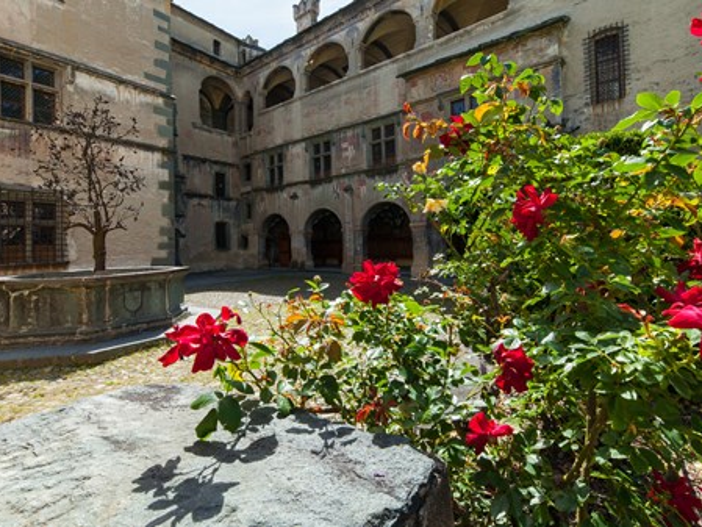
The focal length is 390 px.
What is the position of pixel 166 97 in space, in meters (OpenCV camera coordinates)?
(-6.02, -5.38, 12.48)

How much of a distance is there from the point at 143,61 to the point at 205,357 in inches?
541

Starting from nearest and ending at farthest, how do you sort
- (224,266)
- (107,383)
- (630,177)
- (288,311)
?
(630,177) → (288,311) → (107,383) → (224,266)

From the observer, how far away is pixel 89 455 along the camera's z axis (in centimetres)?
139

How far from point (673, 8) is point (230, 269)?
57.8 ft

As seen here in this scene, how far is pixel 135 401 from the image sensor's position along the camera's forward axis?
1895mm

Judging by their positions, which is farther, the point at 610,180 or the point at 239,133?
the point at 239,133

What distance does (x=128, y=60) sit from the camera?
11570 mm

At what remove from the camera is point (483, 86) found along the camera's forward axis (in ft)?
6.29

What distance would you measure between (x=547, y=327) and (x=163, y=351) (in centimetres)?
508

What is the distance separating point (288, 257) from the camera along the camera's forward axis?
64.0ft

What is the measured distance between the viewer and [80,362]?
4.56 metres

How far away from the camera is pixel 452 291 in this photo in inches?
105

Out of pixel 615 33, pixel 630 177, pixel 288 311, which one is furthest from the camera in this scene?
pixel 615 33

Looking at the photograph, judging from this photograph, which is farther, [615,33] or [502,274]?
[615,33]

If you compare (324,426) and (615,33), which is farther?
(615,33)

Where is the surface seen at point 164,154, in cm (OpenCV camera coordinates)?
(-601, -352, 1236)

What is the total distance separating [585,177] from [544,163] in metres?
0.18

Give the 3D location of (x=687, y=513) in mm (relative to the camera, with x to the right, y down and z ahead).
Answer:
(1242, 928, 1508)

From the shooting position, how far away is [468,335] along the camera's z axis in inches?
91.1

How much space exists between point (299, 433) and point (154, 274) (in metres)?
5.10

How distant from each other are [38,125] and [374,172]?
10189 millimetres

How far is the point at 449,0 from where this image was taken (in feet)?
46.5
